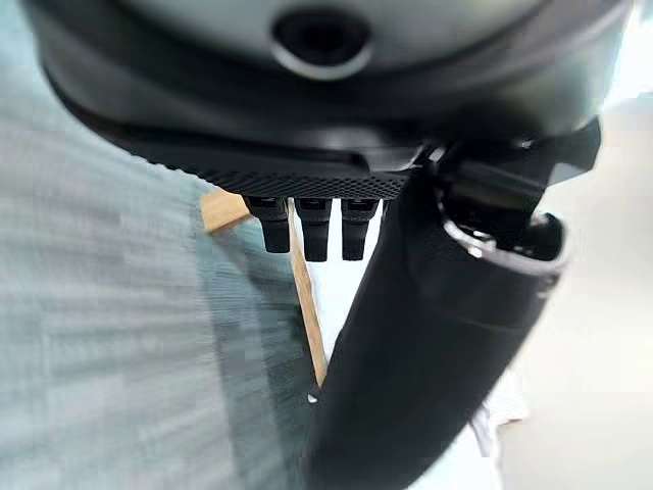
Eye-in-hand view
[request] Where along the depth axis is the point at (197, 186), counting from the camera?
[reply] 42.6 inches
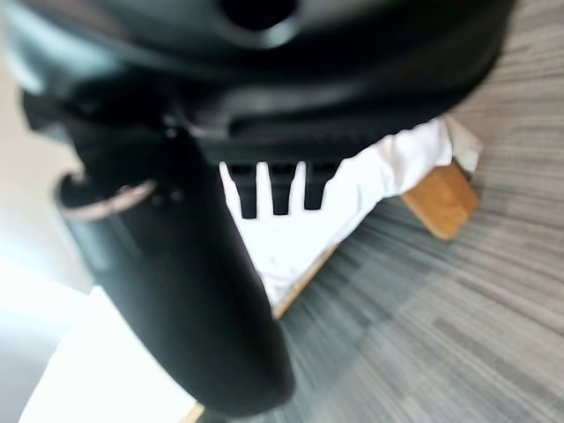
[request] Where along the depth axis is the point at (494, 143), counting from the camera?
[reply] 34.1 inches
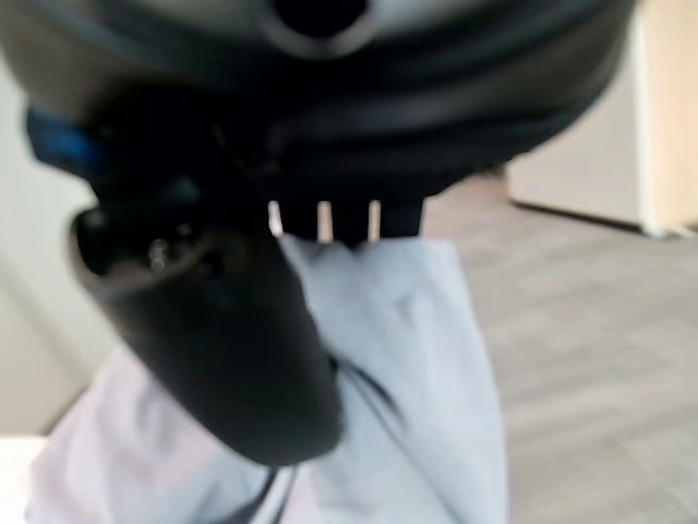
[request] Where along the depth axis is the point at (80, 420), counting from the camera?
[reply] 4.3 inches
